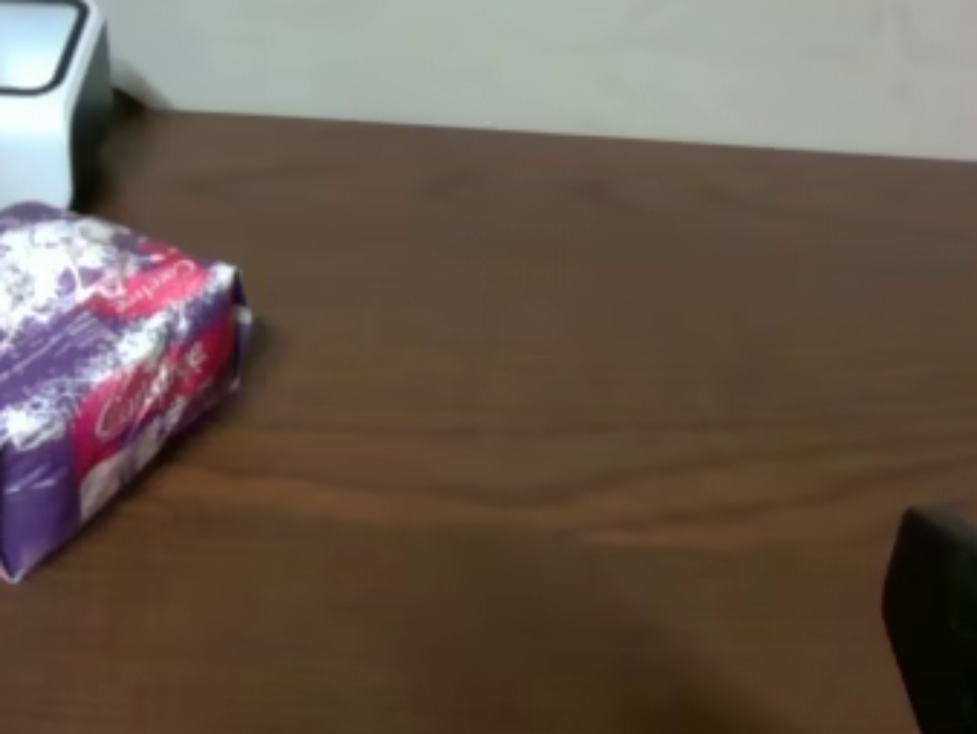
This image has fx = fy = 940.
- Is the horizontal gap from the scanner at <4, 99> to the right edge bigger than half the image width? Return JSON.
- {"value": "yes"}
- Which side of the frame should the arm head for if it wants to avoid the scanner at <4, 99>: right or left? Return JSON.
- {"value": "right"}
